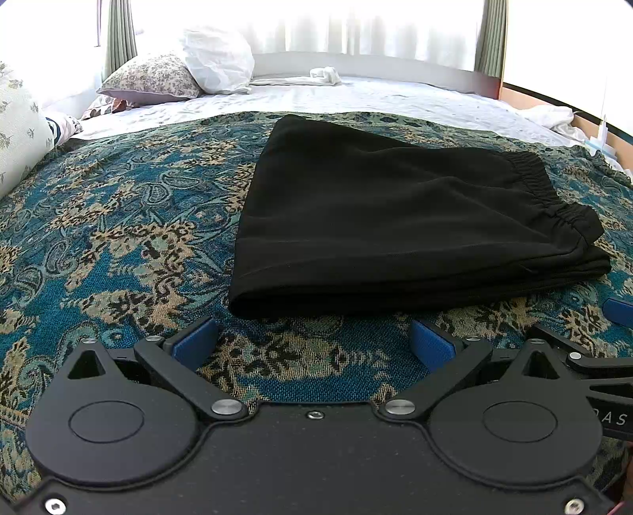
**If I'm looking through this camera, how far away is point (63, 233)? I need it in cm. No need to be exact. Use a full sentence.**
From the lens, point (63, 233) is about 22 cm away.

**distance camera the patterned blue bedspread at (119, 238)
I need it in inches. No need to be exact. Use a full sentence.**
The patterned blue bedspread at (119, 238) appears at a camera distance of 8 in.

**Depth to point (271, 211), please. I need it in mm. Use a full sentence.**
Looking through the camera, point (271, 211) is about 215 mm away.

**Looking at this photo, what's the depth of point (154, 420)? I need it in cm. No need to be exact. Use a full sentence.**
The depth of point (154, 420) is 5 cm.

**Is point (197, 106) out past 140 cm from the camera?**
No.

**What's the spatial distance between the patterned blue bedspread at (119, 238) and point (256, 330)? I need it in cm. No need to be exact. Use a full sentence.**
The actual distance between the patterned blue bedspread at (119, 238) and point (256, 330) is close to 16 cm.

